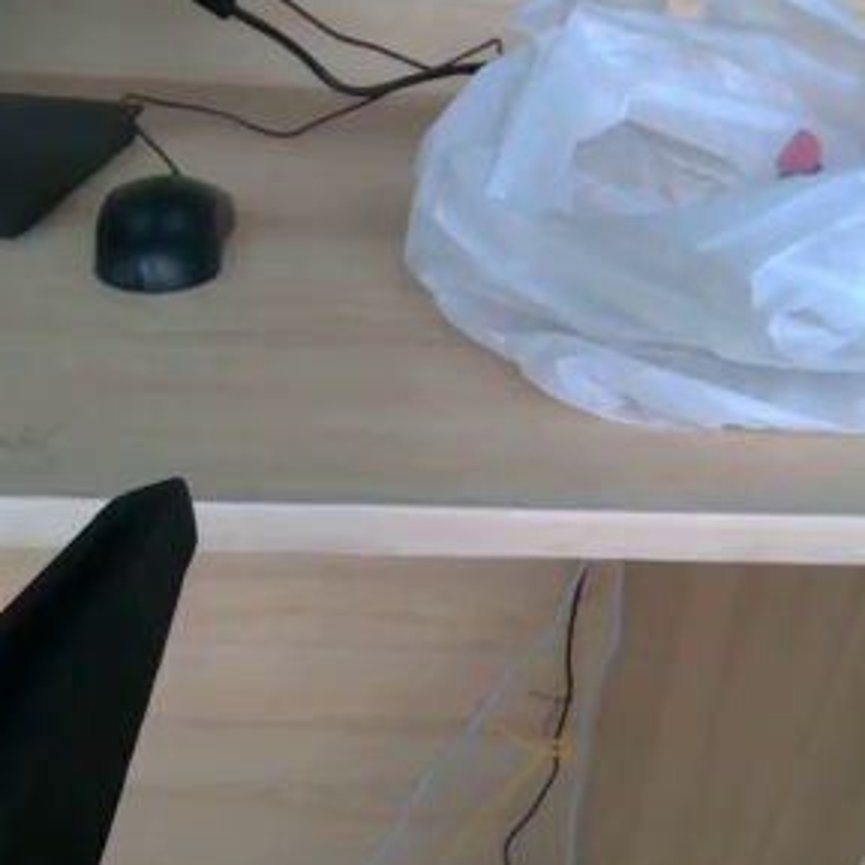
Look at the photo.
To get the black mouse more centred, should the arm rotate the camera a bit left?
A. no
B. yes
B
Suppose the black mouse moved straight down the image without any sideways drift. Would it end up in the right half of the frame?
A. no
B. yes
A
